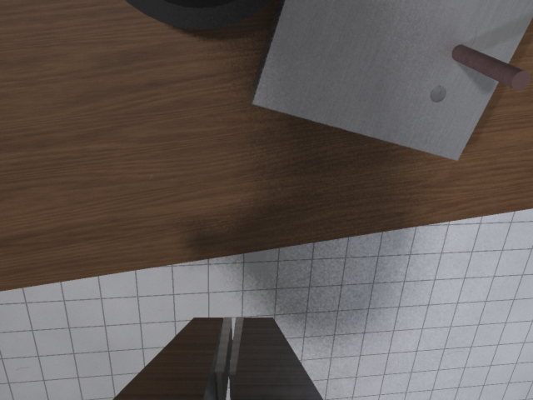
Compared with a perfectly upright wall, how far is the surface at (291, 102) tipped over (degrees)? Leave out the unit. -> 90
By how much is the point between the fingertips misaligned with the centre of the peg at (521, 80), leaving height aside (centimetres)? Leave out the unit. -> 15
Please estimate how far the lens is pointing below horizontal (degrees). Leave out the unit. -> 60
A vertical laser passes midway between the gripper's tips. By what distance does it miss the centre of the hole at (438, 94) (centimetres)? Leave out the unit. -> 13
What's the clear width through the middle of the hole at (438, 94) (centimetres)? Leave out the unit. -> 1
